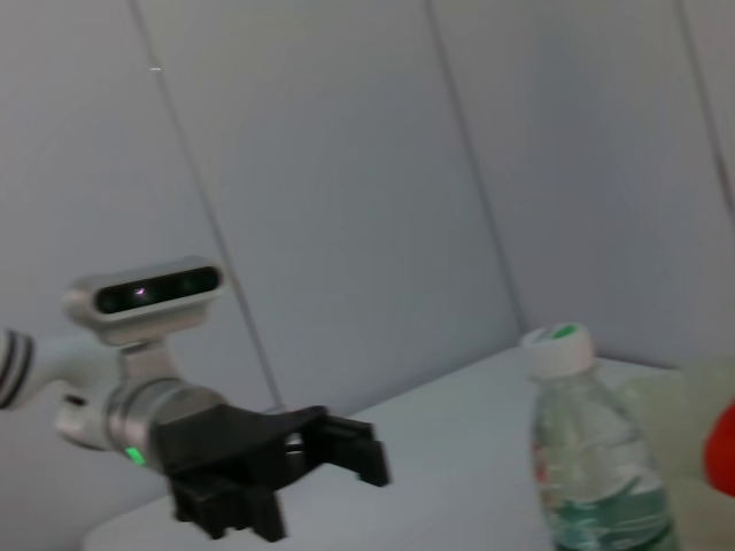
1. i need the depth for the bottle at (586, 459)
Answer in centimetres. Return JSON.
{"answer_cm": 31.8}
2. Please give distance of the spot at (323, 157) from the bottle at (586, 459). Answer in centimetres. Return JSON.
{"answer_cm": 62.5}
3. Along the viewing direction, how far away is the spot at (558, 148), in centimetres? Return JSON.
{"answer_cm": 77.4}
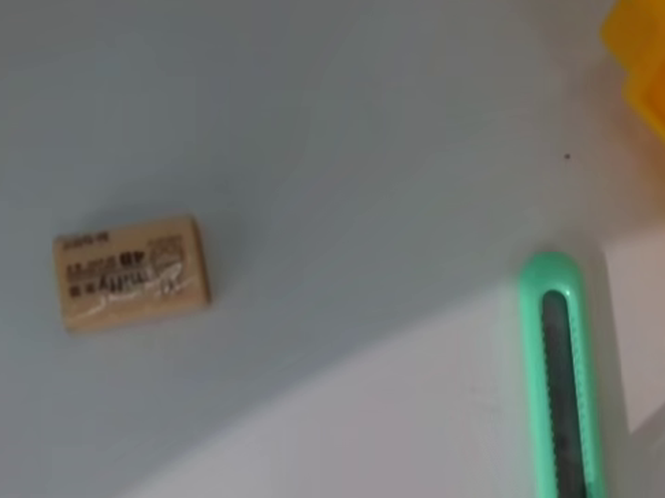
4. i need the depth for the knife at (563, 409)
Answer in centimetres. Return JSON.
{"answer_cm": 18.9}
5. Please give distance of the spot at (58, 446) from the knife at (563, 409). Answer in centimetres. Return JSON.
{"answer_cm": 11.6}
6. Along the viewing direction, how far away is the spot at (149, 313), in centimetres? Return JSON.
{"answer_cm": 19.1}
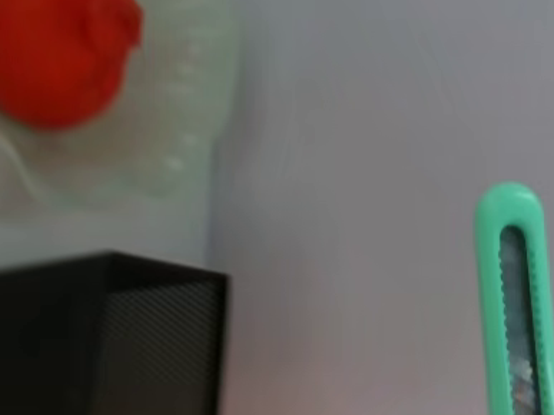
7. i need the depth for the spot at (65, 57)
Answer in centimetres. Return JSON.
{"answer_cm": 40.6}
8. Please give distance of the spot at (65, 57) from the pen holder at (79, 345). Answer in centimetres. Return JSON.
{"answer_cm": 14.2}
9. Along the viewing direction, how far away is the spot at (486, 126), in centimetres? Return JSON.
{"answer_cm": 43.3}
